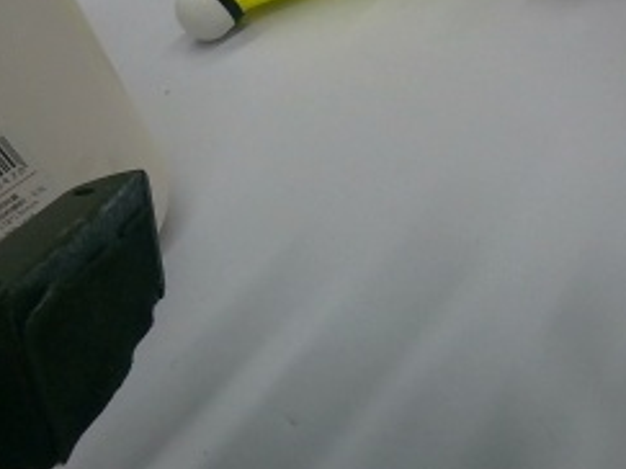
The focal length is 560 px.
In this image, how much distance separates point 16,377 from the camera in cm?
6.9

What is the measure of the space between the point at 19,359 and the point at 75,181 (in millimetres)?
83

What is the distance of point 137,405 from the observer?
14.8 cm

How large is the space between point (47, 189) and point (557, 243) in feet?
0.422

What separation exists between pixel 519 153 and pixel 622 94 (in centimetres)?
4.4

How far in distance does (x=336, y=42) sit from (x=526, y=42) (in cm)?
7.9

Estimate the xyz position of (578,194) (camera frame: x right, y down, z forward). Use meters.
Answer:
(0.077, -0.012, 0.154)

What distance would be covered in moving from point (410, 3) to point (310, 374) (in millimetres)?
179

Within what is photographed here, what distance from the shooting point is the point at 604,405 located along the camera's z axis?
0.117 meters

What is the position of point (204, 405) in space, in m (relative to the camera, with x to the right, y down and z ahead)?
(-0.026, 0.042, 0.143)

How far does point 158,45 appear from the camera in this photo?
27.4 centimetres

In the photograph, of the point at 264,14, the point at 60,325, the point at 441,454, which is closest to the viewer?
the point at 60,325

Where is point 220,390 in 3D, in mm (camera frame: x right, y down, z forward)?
(-23, 39, 145)

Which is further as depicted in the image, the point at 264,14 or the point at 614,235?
the point at 264,14

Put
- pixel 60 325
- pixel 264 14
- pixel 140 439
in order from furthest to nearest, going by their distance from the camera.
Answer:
1. pixel 264 14
2. pixel 140 439
3. pixel 60 325

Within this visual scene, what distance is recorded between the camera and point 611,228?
0.145m

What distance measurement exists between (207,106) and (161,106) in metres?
0.022

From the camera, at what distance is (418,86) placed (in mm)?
205

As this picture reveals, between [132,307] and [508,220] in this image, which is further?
[508,220]

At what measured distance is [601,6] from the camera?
21.0 centimetres

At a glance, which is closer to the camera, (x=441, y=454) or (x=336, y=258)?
(x=441, y=454)

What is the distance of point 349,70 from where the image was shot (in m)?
0.222

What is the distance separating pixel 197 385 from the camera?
148mm
